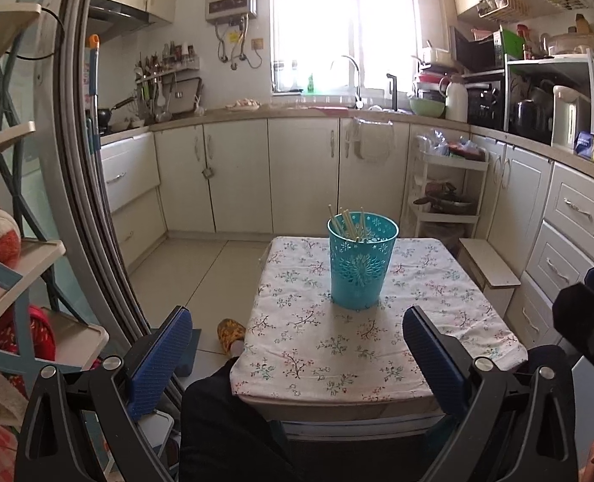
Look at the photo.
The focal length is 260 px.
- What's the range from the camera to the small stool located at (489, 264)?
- ~86.7 cm
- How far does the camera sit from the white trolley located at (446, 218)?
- ~110.7 cm
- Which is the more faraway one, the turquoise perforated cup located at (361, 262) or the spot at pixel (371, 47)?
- The spot at pixel (371, 47)
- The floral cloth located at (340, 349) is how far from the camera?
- ~40.4 cm
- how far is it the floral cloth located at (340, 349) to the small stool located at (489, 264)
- ~86.1 cm
